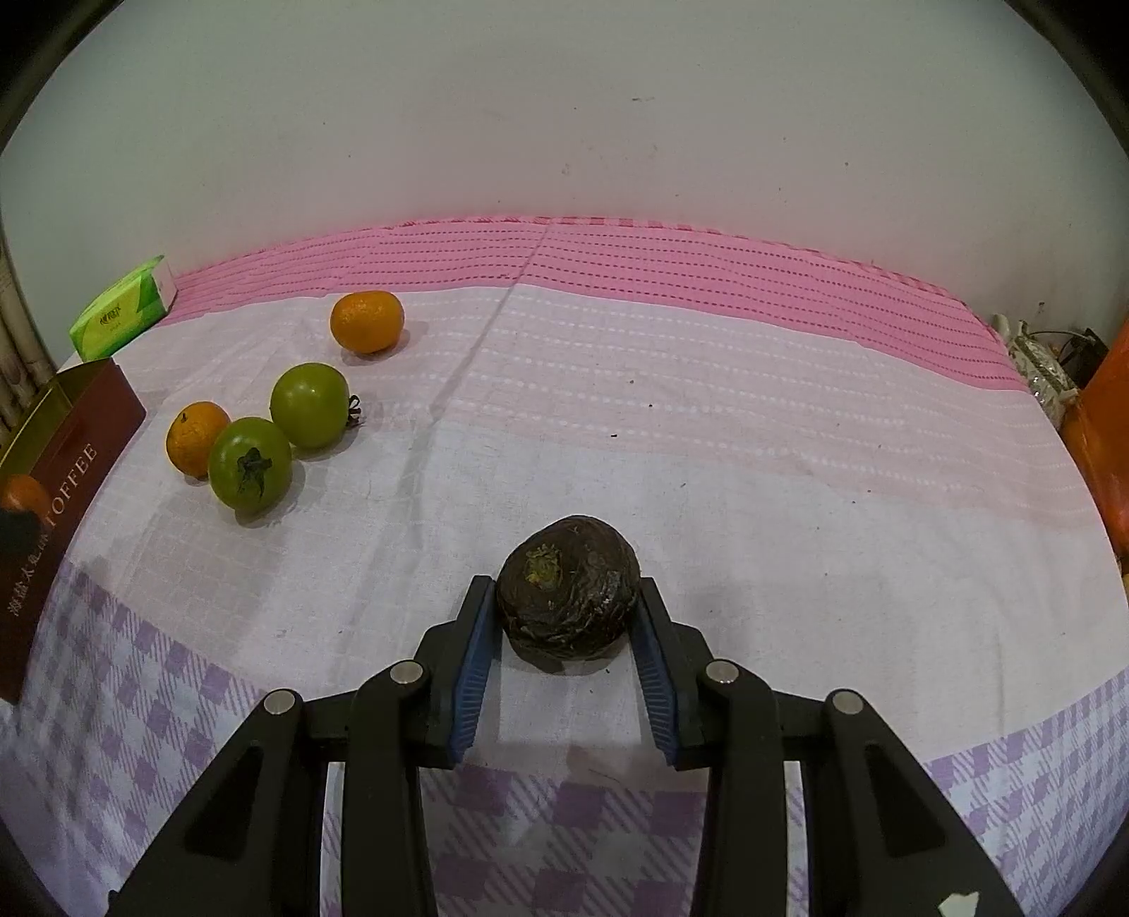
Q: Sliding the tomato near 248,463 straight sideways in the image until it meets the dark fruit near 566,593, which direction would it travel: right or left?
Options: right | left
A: right
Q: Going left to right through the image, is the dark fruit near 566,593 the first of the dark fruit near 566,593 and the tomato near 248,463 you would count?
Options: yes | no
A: no
